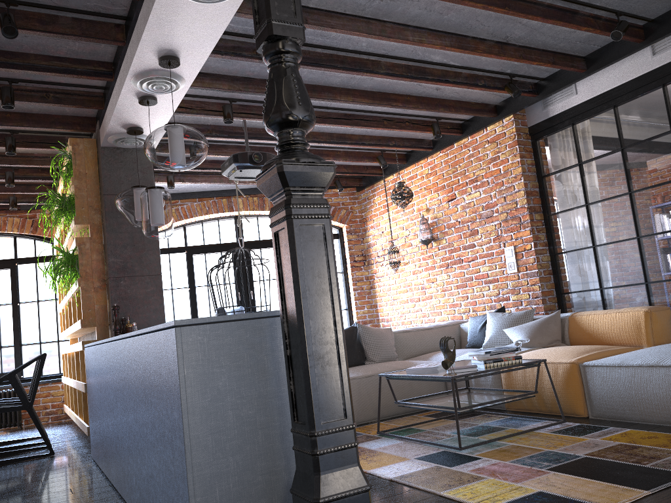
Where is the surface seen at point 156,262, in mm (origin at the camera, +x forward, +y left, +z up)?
(4760, 1463, -63)

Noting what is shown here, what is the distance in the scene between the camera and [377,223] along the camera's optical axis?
305 inches

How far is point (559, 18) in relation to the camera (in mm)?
3905

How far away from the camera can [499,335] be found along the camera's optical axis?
5034mm

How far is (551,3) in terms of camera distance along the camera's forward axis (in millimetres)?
3894

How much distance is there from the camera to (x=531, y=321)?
4836 mm

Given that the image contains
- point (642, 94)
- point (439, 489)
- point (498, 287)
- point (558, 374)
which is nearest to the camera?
point (439, 489)

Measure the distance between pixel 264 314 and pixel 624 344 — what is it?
3.30 m

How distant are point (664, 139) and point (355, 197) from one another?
427cm

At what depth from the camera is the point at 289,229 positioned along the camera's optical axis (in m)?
1.73

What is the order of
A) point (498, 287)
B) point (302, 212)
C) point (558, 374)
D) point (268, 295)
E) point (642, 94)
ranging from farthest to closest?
point (268, 295)
point (498, 287)
point (642, 94)
point (558, 374)
point (302, 212)

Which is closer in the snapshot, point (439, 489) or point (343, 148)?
point (439, 489)

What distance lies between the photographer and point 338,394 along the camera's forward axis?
5.64 ft

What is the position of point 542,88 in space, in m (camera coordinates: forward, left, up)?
(5.20, -1.86, 1.50)

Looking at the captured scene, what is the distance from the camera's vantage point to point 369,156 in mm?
6790

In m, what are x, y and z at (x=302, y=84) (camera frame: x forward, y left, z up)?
(1.85, 0.11, 0.54)

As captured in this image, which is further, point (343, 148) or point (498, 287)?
point (343, 148)

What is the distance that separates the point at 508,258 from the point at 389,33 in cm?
273

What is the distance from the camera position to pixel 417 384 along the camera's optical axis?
4.68 m

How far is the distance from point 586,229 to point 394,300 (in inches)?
113

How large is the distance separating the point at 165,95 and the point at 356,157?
124 inches

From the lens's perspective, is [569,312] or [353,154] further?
[353,154]

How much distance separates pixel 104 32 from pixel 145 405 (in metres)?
2.34
